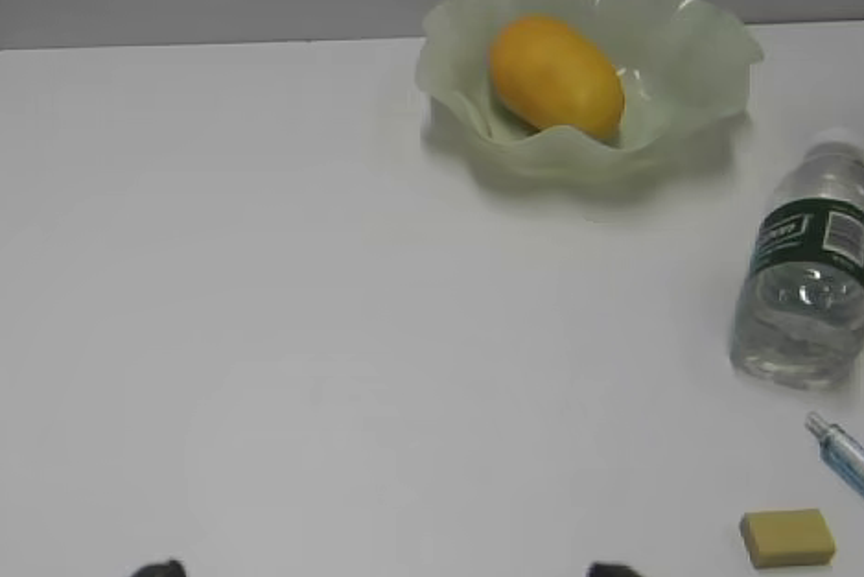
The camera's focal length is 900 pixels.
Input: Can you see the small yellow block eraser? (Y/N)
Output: Y
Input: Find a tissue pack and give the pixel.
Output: no tissue pack in this image
